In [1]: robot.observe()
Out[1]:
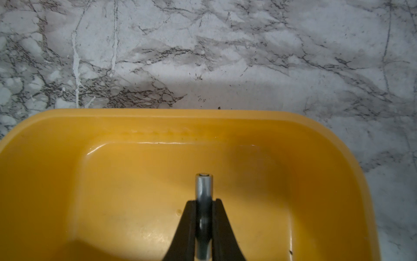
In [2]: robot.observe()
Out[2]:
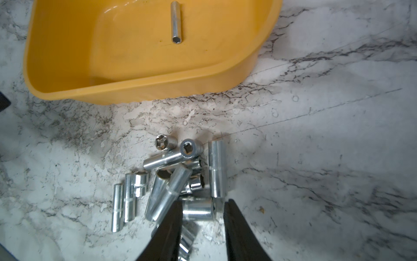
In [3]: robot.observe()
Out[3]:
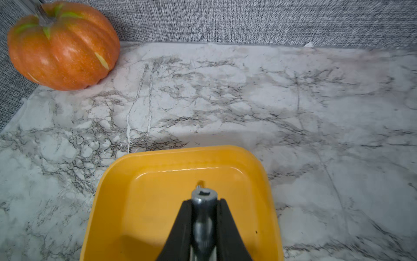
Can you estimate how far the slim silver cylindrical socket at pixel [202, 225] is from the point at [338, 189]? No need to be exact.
approximately 27 cm
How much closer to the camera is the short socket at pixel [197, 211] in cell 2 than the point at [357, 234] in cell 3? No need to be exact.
7 cm
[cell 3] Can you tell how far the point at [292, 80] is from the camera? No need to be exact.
approximately 32 cm
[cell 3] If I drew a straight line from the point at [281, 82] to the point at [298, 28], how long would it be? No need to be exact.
approximately 14 cm
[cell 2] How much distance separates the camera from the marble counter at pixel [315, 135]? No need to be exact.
approximately 13 cm
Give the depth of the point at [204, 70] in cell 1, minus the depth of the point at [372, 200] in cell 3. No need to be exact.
-5 cm
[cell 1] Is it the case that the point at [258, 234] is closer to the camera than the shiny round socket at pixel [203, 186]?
no
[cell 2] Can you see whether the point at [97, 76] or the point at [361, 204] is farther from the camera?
the point at [97, 76]
